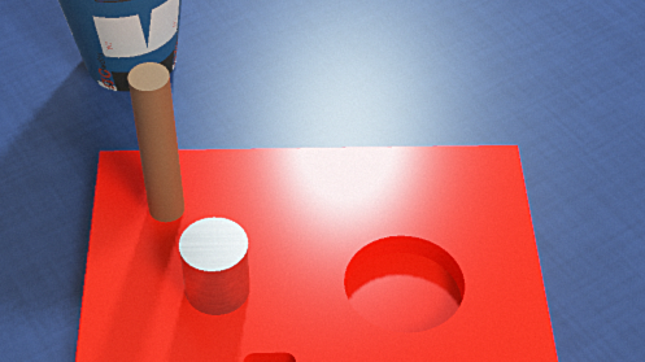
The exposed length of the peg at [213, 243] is 1 inch.
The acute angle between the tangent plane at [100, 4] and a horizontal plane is 82 deg.
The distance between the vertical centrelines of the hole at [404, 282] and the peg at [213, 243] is 2 inches.
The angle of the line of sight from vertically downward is 42 deg.
